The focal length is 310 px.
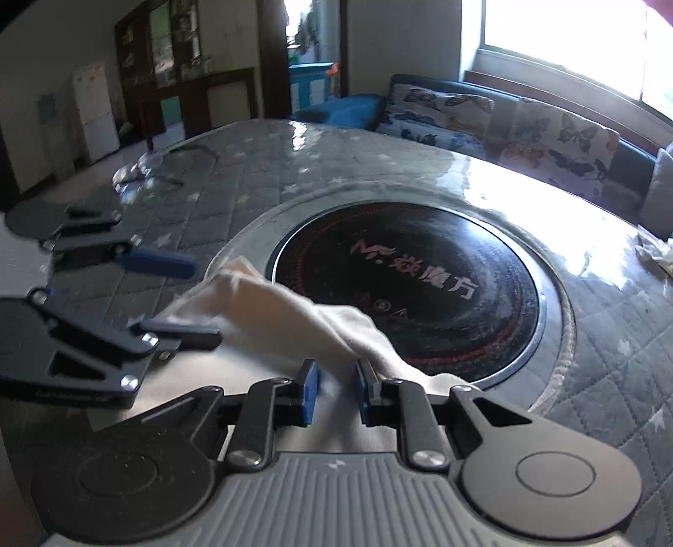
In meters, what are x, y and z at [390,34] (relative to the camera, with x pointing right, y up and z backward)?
(0.348, 1.650, -1.484)

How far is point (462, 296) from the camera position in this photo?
0.764ft

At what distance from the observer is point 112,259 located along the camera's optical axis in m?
0.157

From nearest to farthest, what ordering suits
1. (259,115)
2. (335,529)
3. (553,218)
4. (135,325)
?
(335,529), (135,325), (553,218), (259,115)

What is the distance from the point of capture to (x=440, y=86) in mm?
1474

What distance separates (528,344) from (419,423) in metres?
0.174

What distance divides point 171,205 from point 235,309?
248 mm

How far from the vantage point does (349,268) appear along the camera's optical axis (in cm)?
25.9

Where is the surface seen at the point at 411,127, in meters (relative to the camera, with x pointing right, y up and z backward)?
(0.404, 0.880, -1.485)

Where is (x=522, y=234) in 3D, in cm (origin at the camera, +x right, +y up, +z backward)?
(20.4, 6.2, -29.5)

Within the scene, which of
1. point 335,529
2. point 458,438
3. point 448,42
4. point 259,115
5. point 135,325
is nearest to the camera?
point 335,529

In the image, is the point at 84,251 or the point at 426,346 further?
the point at 426,346

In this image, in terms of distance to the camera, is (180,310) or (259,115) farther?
(259,115)

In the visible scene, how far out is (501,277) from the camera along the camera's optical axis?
0.247 metres

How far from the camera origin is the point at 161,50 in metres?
2.811

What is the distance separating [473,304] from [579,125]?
5.472 feet

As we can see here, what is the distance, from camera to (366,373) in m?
0.118

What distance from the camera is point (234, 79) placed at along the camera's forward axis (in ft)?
7.134

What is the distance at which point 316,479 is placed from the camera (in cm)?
4.9

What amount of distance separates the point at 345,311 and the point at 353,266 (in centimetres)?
6.6

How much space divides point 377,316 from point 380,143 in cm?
40.1

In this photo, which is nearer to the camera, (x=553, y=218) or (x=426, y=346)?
(x=426, y=346)

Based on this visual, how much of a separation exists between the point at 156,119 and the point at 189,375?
4.291m
